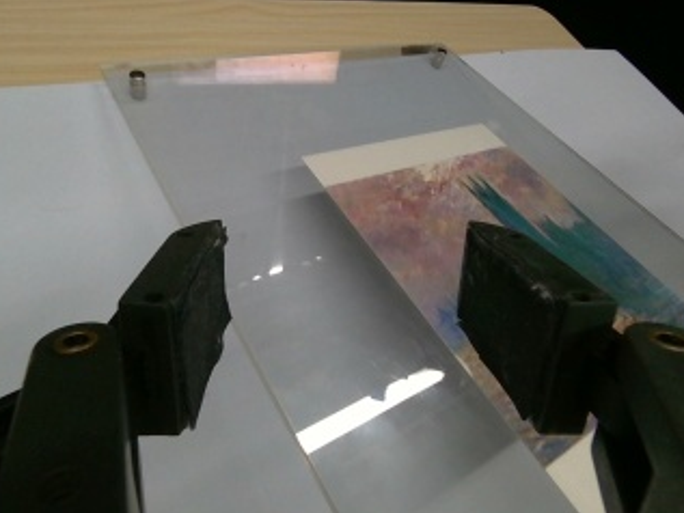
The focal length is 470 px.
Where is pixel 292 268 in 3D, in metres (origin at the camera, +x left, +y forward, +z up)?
(0.024, 0.219, -0.006)

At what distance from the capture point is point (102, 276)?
0.600 feet

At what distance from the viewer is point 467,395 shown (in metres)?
0.216

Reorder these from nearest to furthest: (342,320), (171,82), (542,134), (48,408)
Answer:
1. (48,408)
2. (342,320)
3. (171,82)
4. (542,134)

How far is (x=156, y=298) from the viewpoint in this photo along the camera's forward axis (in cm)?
7.1

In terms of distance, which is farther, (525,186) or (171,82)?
(525,186)

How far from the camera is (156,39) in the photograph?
287 millimetres

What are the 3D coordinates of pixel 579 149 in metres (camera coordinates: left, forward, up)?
(-0.182, 0.371, 0.082)

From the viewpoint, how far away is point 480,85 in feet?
1.192

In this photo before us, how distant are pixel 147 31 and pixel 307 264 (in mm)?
194

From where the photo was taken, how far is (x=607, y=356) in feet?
0.252

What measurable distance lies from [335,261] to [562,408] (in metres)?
0.156

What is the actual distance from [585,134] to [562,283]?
36.0cm

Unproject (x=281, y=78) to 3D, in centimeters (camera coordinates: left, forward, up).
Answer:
(3.7, 28.4, 10.9)

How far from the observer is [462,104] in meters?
0.341

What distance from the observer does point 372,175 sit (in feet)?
0.884

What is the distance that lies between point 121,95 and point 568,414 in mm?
241

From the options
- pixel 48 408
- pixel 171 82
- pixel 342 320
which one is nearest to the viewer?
pixel 48 408

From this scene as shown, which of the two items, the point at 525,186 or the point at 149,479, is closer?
the point at 149,479

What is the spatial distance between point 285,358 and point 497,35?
410 millimetres

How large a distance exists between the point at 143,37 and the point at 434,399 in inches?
10.65

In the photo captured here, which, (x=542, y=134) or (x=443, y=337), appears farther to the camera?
(x=542, y=134)

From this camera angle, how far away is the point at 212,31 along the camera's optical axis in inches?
12.29
